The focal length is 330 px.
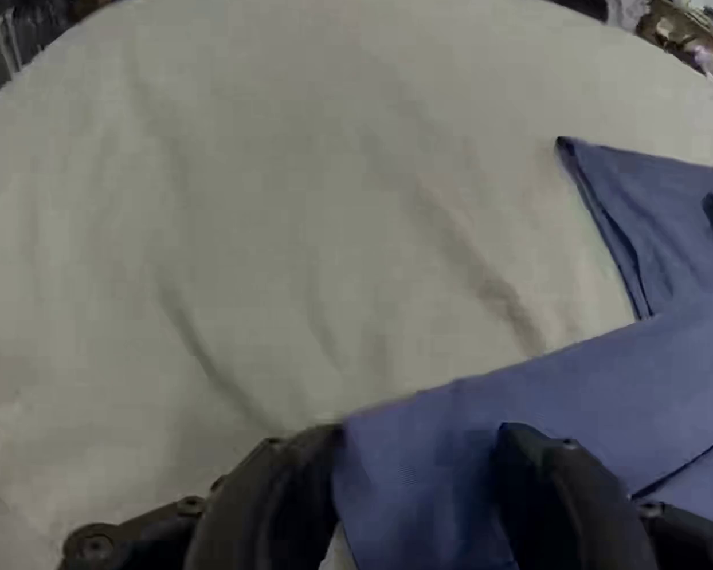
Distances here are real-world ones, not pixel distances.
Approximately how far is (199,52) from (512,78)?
23.1cm

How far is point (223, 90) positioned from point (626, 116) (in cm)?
28.7

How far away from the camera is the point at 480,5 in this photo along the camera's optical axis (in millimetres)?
267

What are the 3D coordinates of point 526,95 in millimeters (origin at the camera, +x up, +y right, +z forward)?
(123, 104, 166)

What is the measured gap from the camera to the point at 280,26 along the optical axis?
0.209 m

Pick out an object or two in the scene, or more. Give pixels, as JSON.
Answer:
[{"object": "blue cloth", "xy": [669, 378]}]

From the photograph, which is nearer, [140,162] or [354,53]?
[140,162]

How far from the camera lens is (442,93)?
160 millimetres

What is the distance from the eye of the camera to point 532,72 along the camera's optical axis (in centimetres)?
18.6

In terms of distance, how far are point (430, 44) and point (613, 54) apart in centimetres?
28.2

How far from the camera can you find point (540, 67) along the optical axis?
0.630 ft

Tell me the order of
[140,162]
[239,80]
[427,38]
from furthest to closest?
[427,38]
[239,80]
[140,162]

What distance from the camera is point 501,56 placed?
0.194 metres

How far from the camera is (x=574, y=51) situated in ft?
0.741

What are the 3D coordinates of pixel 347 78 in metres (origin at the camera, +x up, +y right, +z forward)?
(0.118, -0.010, 0.165)

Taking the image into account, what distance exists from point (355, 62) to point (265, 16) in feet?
0.467

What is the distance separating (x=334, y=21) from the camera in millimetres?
213

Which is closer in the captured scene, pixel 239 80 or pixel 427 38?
pixel 239 80
